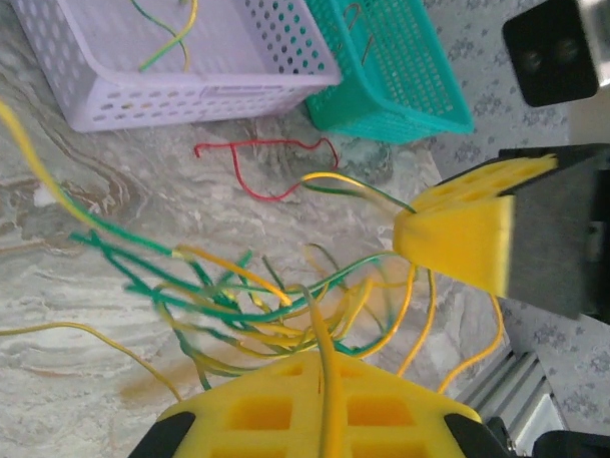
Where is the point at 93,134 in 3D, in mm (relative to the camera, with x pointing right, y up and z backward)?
(-159, 71, -296)

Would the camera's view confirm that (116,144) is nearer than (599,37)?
No

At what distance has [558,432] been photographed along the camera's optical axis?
14.81 inches

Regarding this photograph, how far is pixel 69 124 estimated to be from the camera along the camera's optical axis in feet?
0.923

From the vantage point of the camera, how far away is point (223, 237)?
1.113 ft

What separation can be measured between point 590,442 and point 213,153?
1.432ft

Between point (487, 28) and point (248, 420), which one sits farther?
point (487, 28)

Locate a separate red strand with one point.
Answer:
(239, 176)

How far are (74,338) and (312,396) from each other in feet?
0.745

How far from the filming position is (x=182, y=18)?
0.396m

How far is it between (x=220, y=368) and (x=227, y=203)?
141mm

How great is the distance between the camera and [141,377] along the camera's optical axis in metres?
0.258

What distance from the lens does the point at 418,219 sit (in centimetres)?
14.1

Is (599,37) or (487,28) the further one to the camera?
(487,28)

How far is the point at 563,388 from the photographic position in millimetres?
644

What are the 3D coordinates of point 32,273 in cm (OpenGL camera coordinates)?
(-16.5, -2.7, -24.0)

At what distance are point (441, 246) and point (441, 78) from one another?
520 millimetres

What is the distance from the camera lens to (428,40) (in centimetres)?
59.0
